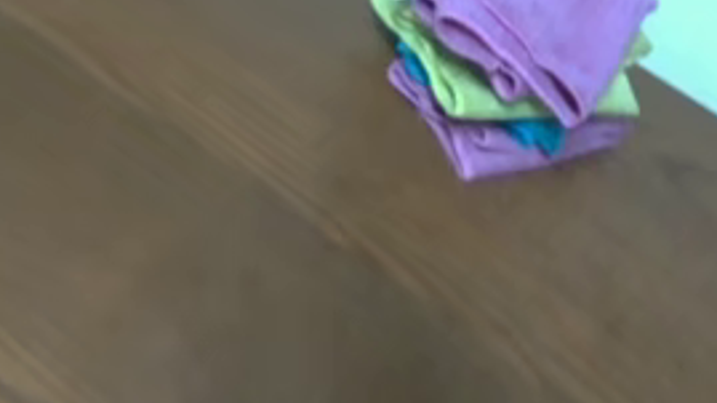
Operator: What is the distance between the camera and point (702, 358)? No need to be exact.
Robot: Point (702, 358) sits about 562 millimeters away.
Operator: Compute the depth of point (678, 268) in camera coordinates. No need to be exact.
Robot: The camera is 606 millimeters from point (678, 268).
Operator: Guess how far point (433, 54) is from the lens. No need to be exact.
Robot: I'd say 563 millimeters.
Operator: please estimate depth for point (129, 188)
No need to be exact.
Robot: It's roughly 502 millimeters from the lens.
